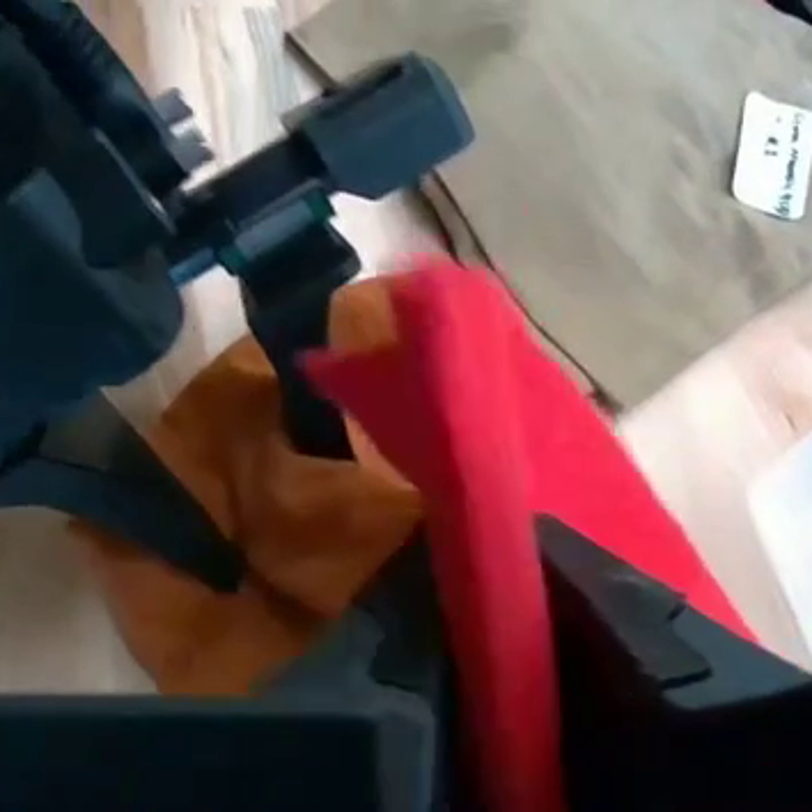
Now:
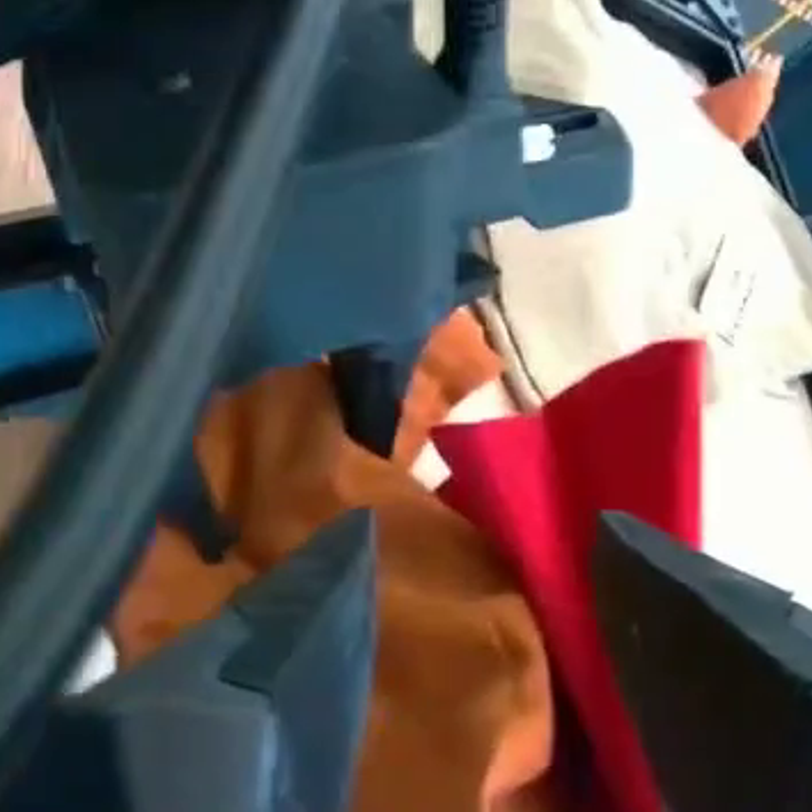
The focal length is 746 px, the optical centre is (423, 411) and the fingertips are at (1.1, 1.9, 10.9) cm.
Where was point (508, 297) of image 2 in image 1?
[487, 246]
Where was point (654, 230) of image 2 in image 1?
[646, 125]
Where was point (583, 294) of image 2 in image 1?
[576, 216]
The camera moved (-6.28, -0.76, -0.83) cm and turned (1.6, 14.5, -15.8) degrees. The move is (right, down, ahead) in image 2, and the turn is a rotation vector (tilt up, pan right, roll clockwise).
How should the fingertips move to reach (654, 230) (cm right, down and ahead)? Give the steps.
Same point in image 1: (646, 125)
Lens distortion: small
Corrected for the turn = (646, 125) rotated by (-1.6, -14.5, 15.8) degrees = (514, 205)
Disparity in x = 514 - 654 = -140 px
Pixels from centre = 514 - 423 = 91 px
Depth = (focal length · move right - pixels from centre · move ahead) / disparity = (746 · (-6.28) - 91 · (-0.83)) / (-140) = (-4684.88 - (-75.53)) / (-140) = -4609.35 / (-140) = 32.9 cm
Right of the camera = (x - centre x) · depth / focal length = (654 - 423) · 32.9 / 746 = 10.2 cm
Down from the camera = (y - centre y) · depth / focal length = (230 - 411) · 32.9 / 746 = -8.0 cm
Offset = (right, down, depth) - fingertips = (10.2, -8.0, 32.9) - (1.1, 1.9, 10.9) = (9.1, -9.9, 22.0) cm
Between the fingers? no
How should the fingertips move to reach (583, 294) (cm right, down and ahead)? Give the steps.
Same point in image 1: (576, 216)
Lens distortion: small
Corrected for the turn = (576, 216) rotated by (-1.6, -14.5, 15.8) degrees = (430, 265)
Disparity in x = 430 - 583 = -153 px
Pixels from centre = 430 - 423 = 7 px
Depth = (focal length · move right - pixels from centre · move ahead) / disparity = (746 · (-6.28) - 7 · (-0.83)) / (-153) = (-4684.88 - (-5.81)) / (-153) = -4679.07 / (-153) = 30.6 cm
Right of the camera = (x - centre x) · depth / focal length = (583 - 423) · 30.6 / 746 = 6.6 cm
Down from the camera = (y - centre y) · depth / focal length = (294 - 411) · 30.6 / 746 = -4.8 cm
Offset = (right, down, depth) - fingertips = (6.6, -4.8, 30.6) - (1.1, 1.9, 10.9) = (5.5, -6.7, 19.7) cm
Between the fingers? no
